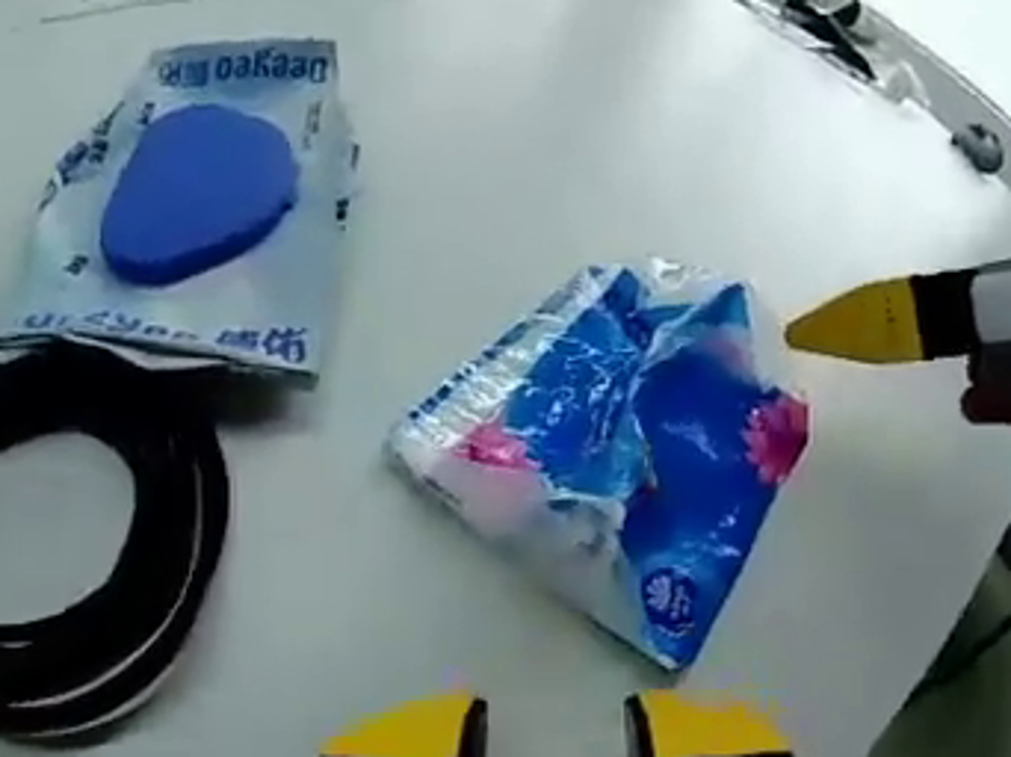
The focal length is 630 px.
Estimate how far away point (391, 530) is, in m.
0.161
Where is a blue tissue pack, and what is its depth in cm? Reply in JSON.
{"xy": [613, 459], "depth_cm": 15.7}
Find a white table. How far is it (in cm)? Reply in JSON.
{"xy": [569, 42], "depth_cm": 44.7}
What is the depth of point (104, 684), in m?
0.102
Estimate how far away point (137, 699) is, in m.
0.108
